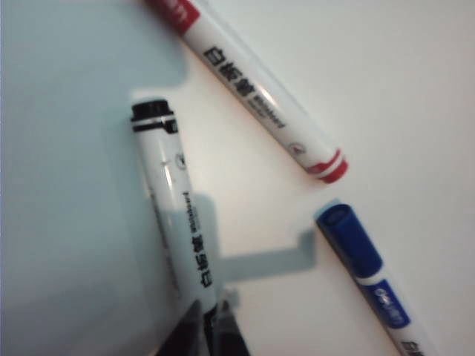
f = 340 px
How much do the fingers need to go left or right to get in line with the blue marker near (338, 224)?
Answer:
right: 4.8 centimeters
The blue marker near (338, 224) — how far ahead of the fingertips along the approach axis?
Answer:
roughly 4.8 centimeters
